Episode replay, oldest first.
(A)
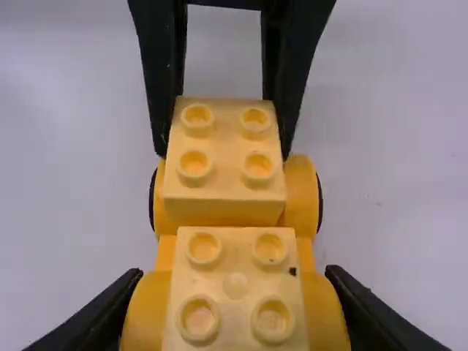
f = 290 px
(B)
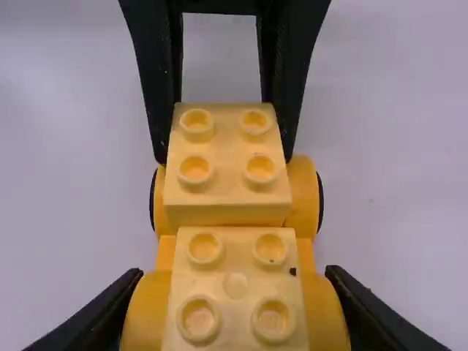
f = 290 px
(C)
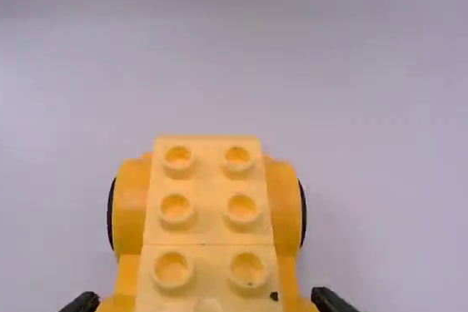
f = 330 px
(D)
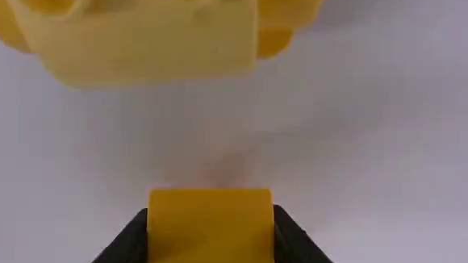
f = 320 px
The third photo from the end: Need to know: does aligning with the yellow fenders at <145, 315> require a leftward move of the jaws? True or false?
true
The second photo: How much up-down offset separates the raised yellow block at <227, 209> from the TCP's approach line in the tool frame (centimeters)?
up 3 cm
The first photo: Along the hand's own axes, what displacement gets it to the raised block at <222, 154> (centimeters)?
left 0 cm; up 4 cm; forward 1 cm
